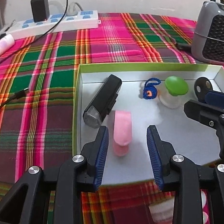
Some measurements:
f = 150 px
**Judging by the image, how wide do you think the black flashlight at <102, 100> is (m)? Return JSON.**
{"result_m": 0.023}

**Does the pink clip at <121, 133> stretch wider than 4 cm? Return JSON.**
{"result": false}

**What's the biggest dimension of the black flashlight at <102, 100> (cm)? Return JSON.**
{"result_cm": 6.8}

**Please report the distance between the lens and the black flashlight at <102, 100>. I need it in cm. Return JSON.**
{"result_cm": 16.0}

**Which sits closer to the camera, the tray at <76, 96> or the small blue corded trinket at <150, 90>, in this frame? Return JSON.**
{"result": "tray"}

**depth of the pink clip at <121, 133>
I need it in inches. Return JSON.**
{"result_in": 5.5}

